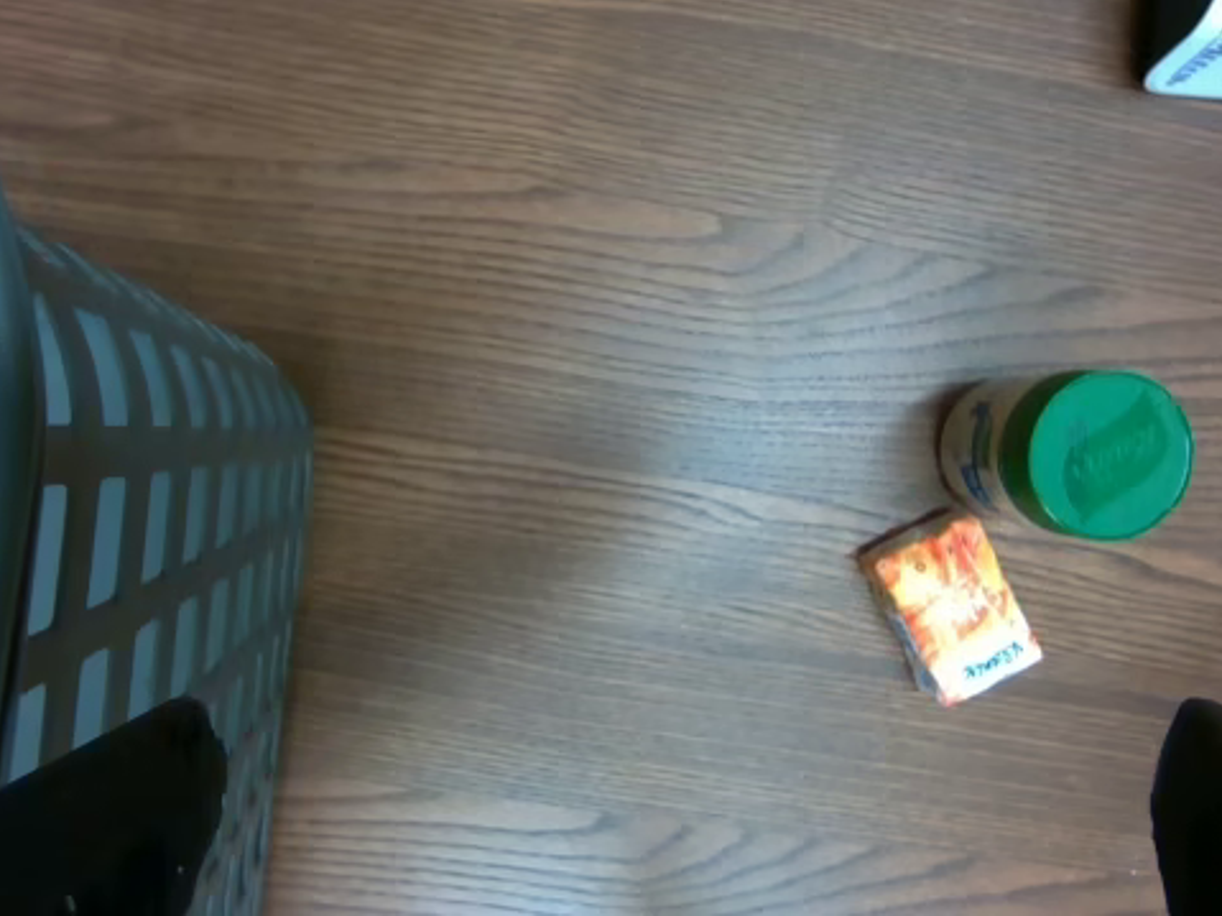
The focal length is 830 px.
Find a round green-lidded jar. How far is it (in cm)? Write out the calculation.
Position in the image: (1067, 445)
Endpoints: (940, 455), (1192, 455)
Apparent size = 1192 - 940 = 252 px
Physical size: about 9.9 cm
Depth = focal length * physical size / apparent size = 830 * 9.9 / 252 = 32.6 cm
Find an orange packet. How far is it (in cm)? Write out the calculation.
Position in the image: (932, 570)
Endpoints: (912, 526), (989, 687)
Apparent size = sqrt((989 - 912)^2 + (687 - 526)^2) = 178 px
Physical size: about 8.0 cm
Depth = focal length * physical size / apparent size = 830 * 8.0 / 178 = 37.3 cm
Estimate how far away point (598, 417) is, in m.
0.382
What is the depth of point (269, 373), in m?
0.318
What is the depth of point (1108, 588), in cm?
40.1
